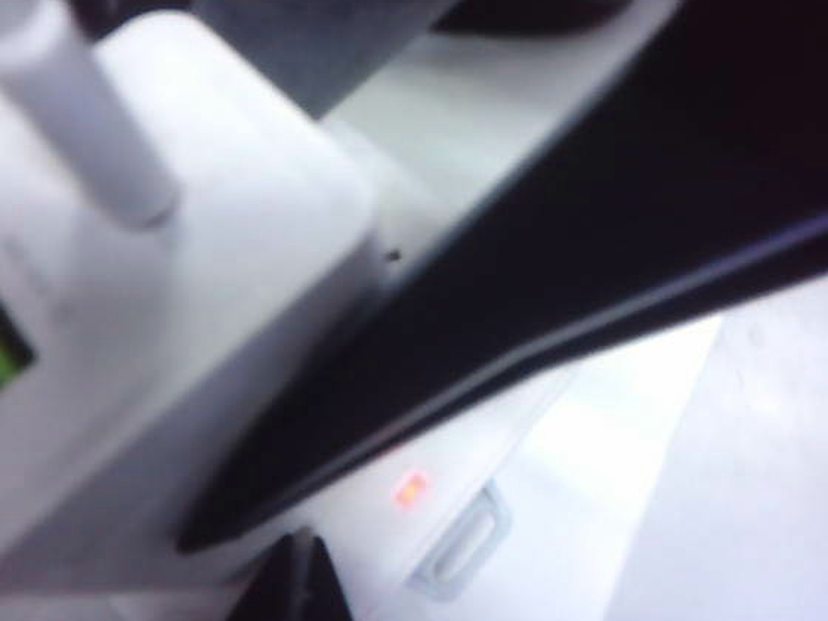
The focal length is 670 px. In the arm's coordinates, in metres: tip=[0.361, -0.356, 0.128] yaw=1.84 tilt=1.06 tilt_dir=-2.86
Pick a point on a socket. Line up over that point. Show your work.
Socket: at (465, 544)
Going straight down, the gripper lands at: (301, 545)
Error right in the picture: about 0.028 m
Error up in the picture: about 0.008 m
Picture right, in the arm's axes = (cos(yaw), sin(yaw)) = (cos(1.84), sin(1.84)) = (-0.266, 0.964)
Picture up, in the arm's axes = (-sin(yaw), cos(yaw)) = (-0.964, -0.266)
Move = error right * picture right + error up * picture up = 0.028 * (-0.266, 0.964) + 0.008 * (-0.964, -0.266) = (-0.015, 0.025) m
Goal = tip + move = (0.361, -0.356) + (-0.015, 0.025) = (0.346, -0.331) m
Distance to move = sqrt((-0.015)^2 + 0.025^2) = 0.029 m
Already lined up (within 0.02 m)? 0.029 >= 0.02, so no
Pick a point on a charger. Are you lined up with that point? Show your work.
Charger: at (105, 336)
Going straight down, the gripper lands at: (301, 545)
Error right in the picture: about -0.012 m
Error up in the picture: about 0.006 m
Picture right, in the arm's axes = (cos(yaw), sin(yaw)) = (cos(1.84), sin(1.84)) = (-0.266, 0.964)
Picture up, in the arm's axes = (-sin(yaw), cos(yaw)) = (-0.964, -0.266)
Move = error right * picture right + error up * picture up = -0.012 * (-0.266, 0.964) + 0.006 * (-0.964, -0.266) = (-0.003, -0.013) m
Goal = tip + move = (0.361, -0.356) + (-0.003, -0.013) = (0.358, -0.369) m
Distance to move = sqrt((-0.003)^2 + (-0.013)^2) = 0.013 m
Lined up (within 0.02 m)? 0.013 < 0.02, so yes
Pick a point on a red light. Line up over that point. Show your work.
Red light: at (410, 488)
Going straight down, the gripper lands at: (301, 545)
Error right in the picture: about 0.017 m
Error up in the picture: about 0.015 m
Picture right, in the arm's axes = (cos(yaw), sin(yaw)) = (cos(1.84), sin(1.84)) = (-0.266, 0.964)
Picture up, in the arm's axes = (-sin(yaw), cos(yaw)) = (-0.964, -0.266)
Move = error right * picture right + error up * picture up = 0.017 * (-0.266, 0.964) + 0.015 * (-0.964, -0.266) = (-0.019, 0.012) m
Goal = tip + move = (0.361, -0.356) + (-0.019, 0.012) = (0.342, -0.344) m
Distance to move = sqrt((-0.019)^2 + 0.012^2) = 0.022 m
Already lined up (within 0.02 m)? 0.022 >= 0.02, so no
